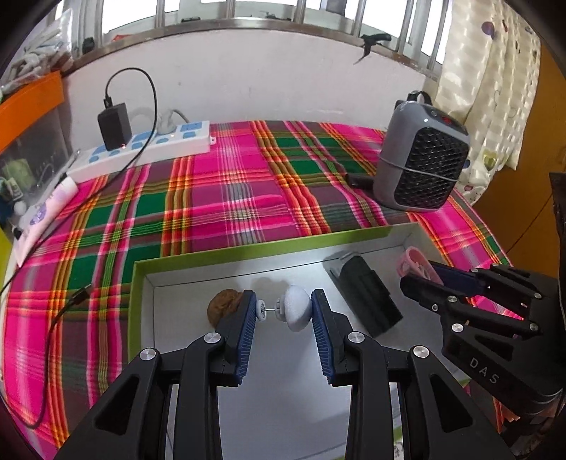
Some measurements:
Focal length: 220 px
From the viewpoint of this shot, is the spot at pixel (339,83) under 700 millimetres away? Yes or no? Yes.
From the viewpoint of this shot, is the spot at pixel (256,188) under 120 millimetres away? Yes or no? No.
From the viewpoint of this shot, is the spot at pixel (444,327) under 40 millimetres away? Yes or no? No.
From the viewpoint of this shot, is the spot at pixel (445,188) under 400 millimetres away? Yes or no? Yes.
From the viewpoint of this shot, is the spot at pixel (115,230) under 70 millimetres away? Yes or no? No.
